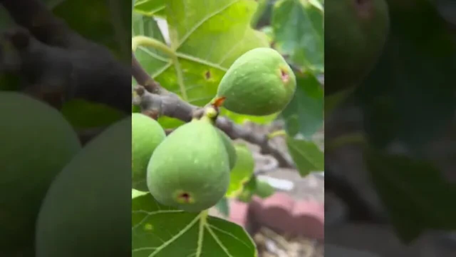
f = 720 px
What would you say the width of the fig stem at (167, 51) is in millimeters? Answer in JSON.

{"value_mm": 5}

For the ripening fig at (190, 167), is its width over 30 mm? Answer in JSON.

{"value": true}

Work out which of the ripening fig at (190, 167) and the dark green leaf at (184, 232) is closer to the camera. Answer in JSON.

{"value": "ripening fig"}

